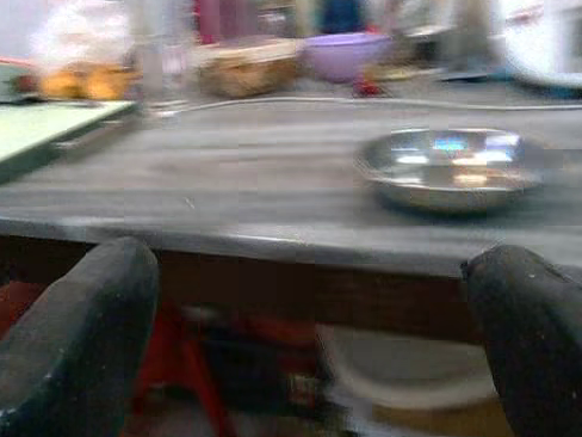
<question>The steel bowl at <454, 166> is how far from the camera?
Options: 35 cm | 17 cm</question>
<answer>35 cm</answer>
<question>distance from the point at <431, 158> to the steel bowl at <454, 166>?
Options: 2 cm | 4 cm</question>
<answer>2 cm</answer>
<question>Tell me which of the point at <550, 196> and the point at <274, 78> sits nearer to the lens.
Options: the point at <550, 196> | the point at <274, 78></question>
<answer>the point at <550, 196></answer>
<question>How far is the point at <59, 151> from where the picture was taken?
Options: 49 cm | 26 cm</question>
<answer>49 cm</answer>
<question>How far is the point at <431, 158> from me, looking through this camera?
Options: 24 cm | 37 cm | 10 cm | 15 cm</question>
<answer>37 cm</answer>
